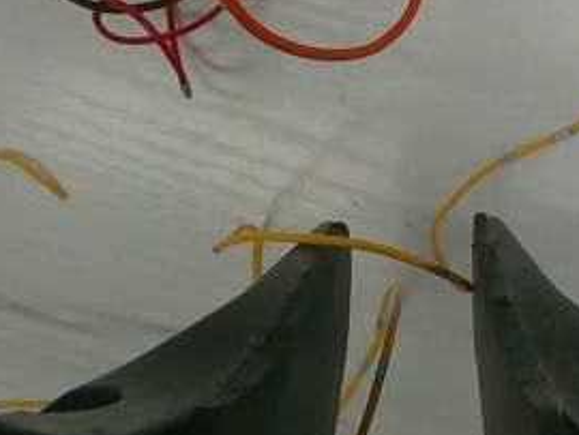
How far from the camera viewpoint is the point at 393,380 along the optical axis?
196mm

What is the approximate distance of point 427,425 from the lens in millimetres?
197

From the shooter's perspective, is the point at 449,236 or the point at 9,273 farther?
the point at 9,273

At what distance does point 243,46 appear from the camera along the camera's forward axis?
183mm

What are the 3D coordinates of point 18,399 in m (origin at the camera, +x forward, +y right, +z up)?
(0.223, -0.064, -0.043)

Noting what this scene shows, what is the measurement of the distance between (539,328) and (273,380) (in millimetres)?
30

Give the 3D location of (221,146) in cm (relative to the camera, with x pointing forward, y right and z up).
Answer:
(19.1, -1.4, 1.6)

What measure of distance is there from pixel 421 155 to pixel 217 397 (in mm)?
110

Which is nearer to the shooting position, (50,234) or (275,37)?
(275,37)

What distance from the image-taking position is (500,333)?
93 millimetres

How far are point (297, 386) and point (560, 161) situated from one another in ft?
0.323

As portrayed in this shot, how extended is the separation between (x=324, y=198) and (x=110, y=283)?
5.5 cm

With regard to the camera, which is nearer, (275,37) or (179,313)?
(275,37)

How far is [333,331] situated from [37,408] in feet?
0.396

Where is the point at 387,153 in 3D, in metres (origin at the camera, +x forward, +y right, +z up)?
(0.181, 0.021, 0.014)

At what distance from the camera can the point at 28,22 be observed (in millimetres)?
194

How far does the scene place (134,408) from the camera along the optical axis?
0.245ft

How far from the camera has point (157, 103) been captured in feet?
0.629

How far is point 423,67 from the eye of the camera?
0.174 m

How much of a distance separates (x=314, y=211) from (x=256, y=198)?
0.013 m

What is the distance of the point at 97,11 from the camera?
181 millimetres
